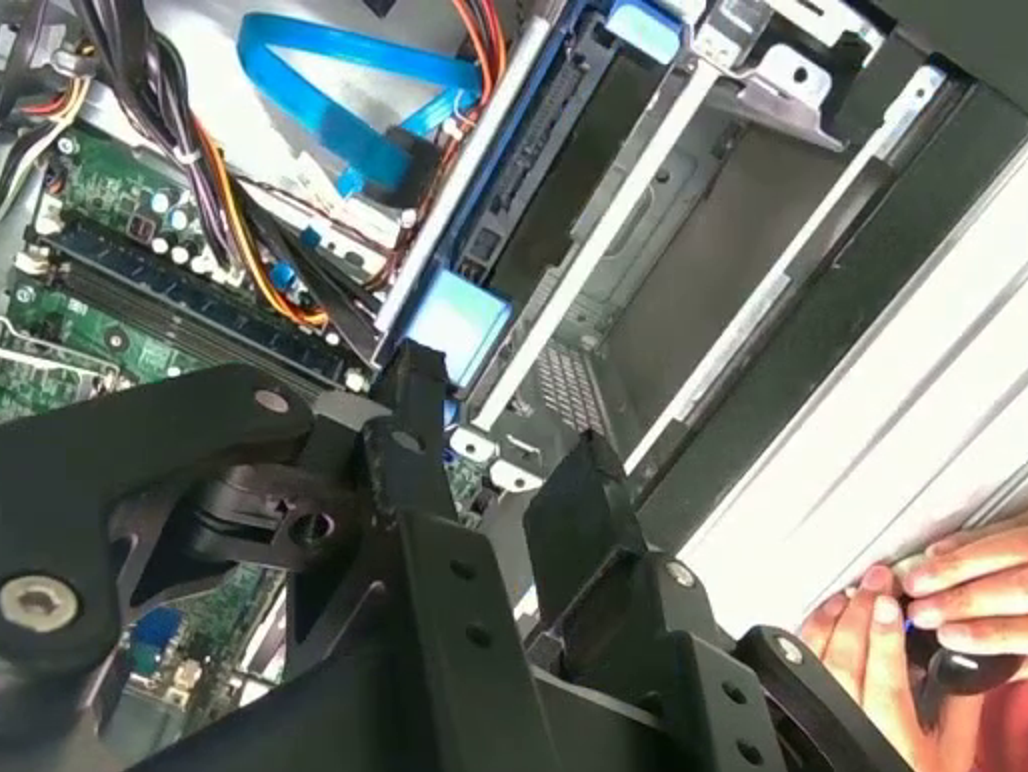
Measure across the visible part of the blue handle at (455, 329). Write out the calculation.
Actual span ≈ 2.3 cm
Edges: (417, 308), (490, 349)
Span in pixels = sqrt((490 - 417)^2 + (349 - 308)^2) = 84 px
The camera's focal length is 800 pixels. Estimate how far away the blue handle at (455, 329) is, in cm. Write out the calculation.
Depth = focal length * actual span / span in pixels = 800 * 2.3 / 84 = 21.9 cm
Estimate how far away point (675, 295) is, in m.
0.311
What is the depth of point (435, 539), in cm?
9.5
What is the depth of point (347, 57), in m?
0.219
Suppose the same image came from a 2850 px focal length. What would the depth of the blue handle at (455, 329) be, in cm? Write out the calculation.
Depth = focal length * actual span / span in pixels = 2850 * 2.3 / 84 = 78.0 cm
